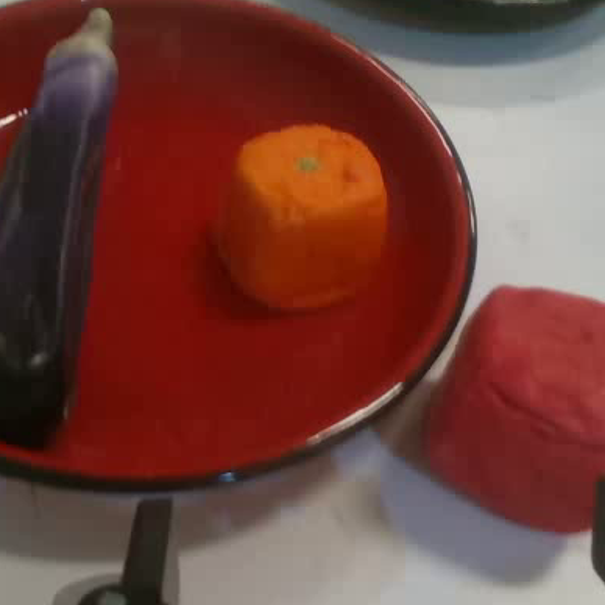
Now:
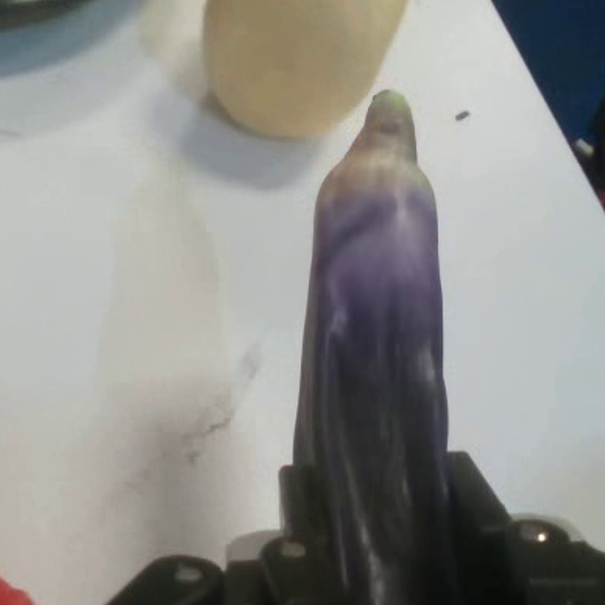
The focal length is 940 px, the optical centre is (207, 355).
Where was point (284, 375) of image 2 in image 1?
out of view
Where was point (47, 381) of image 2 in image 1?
[595, 258]
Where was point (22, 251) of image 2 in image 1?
[564, 174]
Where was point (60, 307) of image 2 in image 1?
[598, 212]
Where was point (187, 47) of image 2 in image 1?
out of view
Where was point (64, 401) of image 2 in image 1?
out of view
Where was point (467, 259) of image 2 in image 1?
out of view
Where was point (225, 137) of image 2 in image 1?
out of view
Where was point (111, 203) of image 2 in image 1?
out of view
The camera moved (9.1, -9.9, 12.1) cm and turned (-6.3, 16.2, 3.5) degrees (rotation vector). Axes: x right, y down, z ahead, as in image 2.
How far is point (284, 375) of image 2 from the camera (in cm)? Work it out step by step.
In image 1: out of view, so can't triangulate
Estimated depth ≈ 31.6 cm
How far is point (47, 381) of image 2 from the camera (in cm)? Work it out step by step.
In image 1: (595, 258)
Lens distortion: small
With the camera's turn undone = (595, 258) rotated by (6.3, -16.2, -3.5) degrees = (304, 147)
Disparity in x = 304 - 47 = 257 px
Pixels from centre = 304 - 207 = 97 px
Depth = (focal length · move right - pixels from centre · move ahead) / disparity = (940 · 9.1 - 97 · 12.1) / 257 = (8554 - 1173.7) / 257 = 7380.3 / 257 = 28.7 cm
